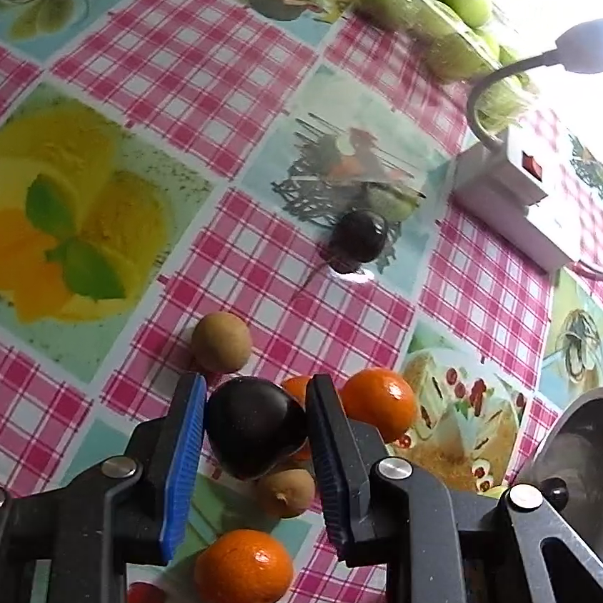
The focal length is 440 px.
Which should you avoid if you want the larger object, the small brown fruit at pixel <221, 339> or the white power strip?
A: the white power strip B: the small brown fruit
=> B
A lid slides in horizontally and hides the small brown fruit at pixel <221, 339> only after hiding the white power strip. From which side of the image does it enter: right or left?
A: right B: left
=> A
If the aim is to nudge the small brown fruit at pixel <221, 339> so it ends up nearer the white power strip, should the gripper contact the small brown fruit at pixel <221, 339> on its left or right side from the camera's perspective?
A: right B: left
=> B
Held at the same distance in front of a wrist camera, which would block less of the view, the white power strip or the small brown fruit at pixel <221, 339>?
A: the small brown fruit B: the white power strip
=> A
